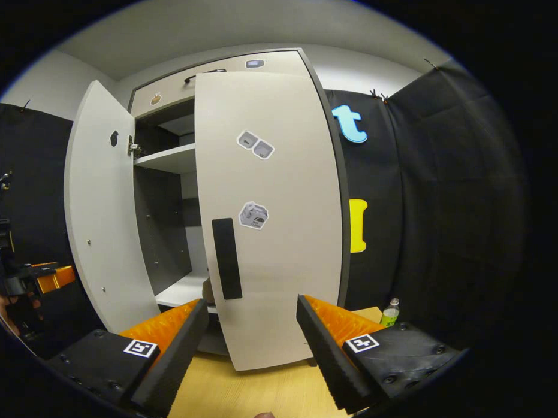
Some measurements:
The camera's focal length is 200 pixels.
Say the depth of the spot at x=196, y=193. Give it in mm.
About 675 millimeters from the camera.
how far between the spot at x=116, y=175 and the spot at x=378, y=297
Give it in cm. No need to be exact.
Roughly 141 centimeters in a straight line.
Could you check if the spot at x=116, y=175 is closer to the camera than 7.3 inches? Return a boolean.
False
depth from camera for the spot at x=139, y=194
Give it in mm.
Roughly 413 millimeters from the viewpoint.
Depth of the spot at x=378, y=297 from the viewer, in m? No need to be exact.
Estimated at 0.98 meters.
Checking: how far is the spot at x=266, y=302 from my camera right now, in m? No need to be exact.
The depth is 0.34 meters.
